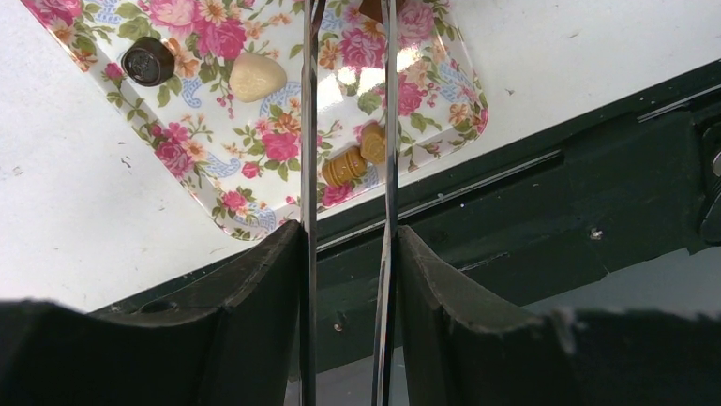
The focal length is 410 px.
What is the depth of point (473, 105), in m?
0.270
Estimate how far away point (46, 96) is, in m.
0.271
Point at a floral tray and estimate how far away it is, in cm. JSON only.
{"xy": [217, 5], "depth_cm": 24.0}
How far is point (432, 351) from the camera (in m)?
0.065
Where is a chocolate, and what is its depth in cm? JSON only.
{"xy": [147, 59], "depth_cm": 24.4}
